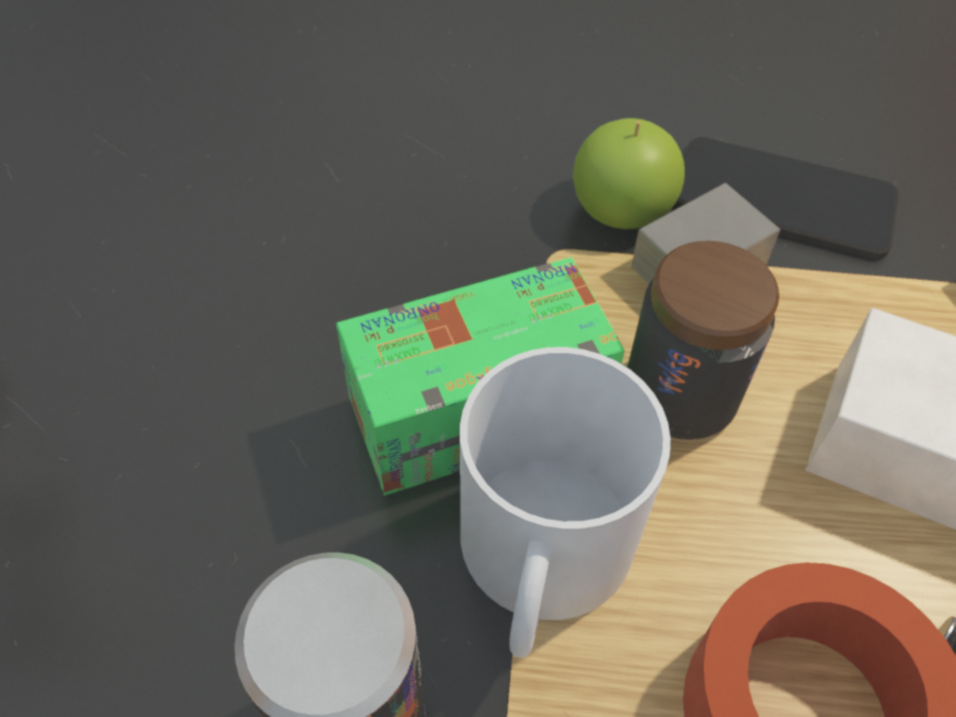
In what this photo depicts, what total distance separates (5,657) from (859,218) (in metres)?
0.560

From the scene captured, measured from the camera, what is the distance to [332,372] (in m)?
0.560

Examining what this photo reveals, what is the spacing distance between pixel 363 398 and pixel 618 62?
1.305ft

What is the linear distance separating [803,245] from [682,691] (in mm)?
310

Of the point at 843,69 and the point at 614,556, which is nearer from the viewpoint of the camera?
the point at 614,556

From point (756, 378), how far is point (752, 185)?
0.155 m

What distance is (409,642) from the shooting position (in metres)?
0.347

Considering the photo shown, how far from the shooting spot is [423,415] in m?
0.462

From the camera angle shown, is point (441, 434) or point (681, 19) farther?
point (681, 19)

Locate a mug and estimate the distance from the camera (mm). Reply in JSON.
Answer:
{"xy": [557, 468], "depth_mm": 519}

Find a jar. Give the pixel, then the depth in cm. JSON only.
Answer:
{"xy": [704, 333], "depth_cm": 45.5}

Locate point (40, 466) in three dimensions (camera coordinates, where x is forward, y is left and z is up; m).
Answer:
(0.522, 0.240, -0.059)

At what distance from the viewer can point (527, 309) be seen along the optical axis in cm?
49.6

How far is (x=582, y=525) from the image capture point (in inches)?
15.29

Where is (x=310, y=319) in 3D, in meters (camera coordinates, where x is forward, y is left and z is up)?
(0.582, 0.103, 0.024)

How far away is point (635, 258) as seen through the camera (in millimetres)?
598

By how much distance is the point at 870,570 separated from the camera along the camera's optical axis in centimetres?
49.1

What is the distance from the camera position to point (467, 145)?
2.211 feet

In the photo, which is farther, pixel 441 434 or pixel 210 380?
pixel 210 380
